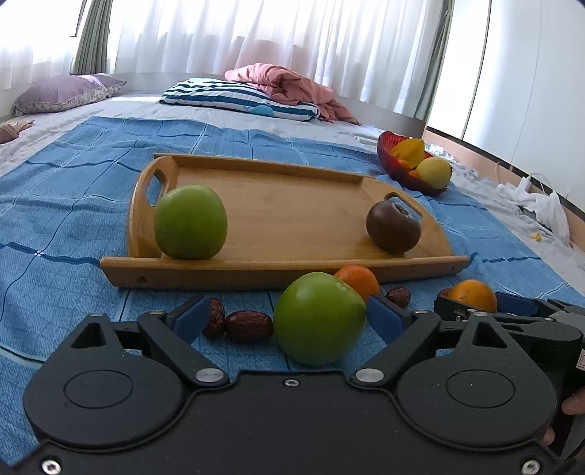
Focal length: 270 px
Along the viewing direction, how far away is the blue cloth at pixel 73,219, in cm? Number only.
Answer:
21.5
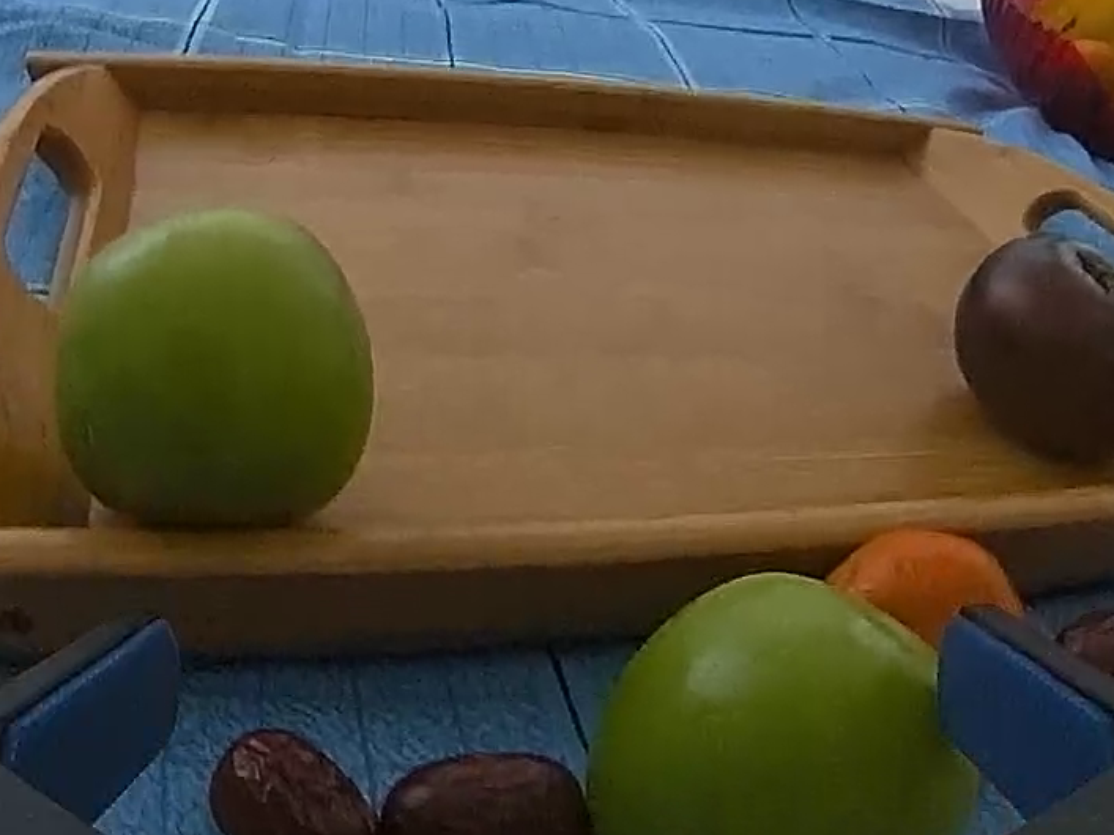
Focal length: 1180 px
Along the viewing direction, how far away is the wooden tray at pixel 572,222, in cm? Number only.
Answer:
36.0
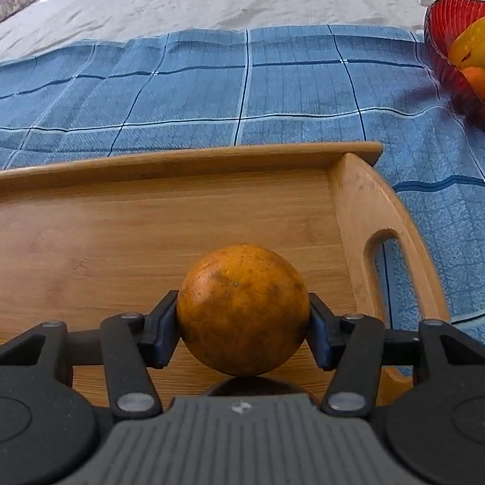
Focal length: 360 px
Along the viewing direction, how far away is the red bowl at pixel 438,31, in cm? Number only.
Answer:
31.6
